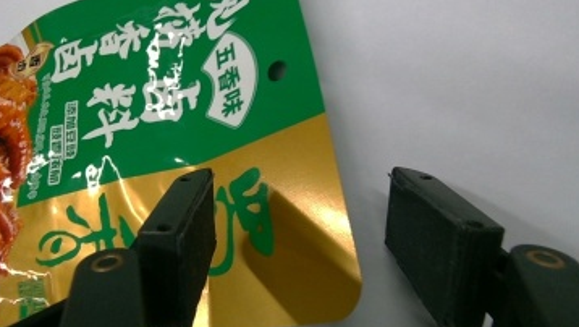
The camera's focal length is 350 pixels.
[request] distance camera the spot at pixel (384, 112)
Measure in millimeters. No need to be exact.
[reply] 127
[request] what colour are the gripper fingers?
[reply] Black
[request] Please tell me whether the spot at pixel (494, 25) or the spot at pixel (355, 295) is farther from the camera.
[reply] spot at pixel (494, 25)
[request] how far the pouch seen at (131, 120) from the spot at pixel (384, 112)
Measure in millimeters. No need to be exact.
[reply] 98
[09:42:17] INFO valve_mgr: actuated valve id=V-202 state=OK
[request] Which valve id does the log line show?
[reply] V-202
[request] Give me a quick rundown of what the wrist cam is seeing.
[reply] A shiny packet with Chinese text and a food picture at its left edge is lying on a plain pale surface. Two dark gripper fingers come in from the bottom of the frame, one over the packet and the other over bare surface.
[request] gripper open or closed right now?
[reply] Open
